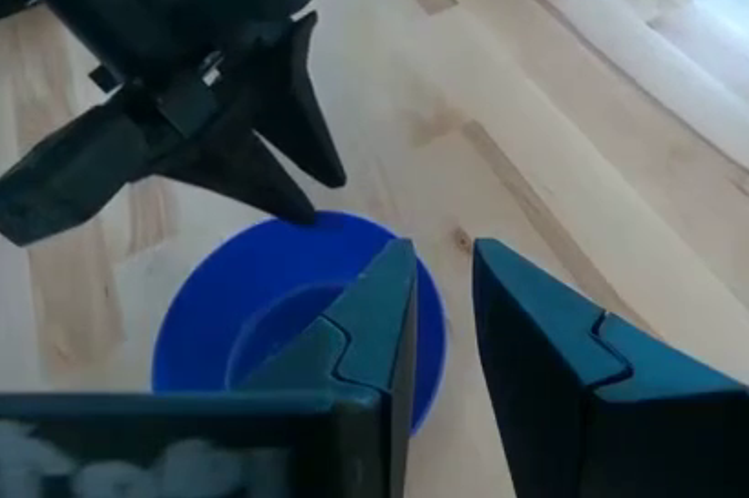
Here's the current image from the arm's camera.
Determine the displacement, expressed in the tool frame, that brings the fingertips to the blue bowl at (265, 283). Left 0.074 m, down 0.093 m, forward 0.149 m.
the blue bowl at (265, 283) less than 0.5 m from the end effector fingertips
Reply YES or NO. YES.
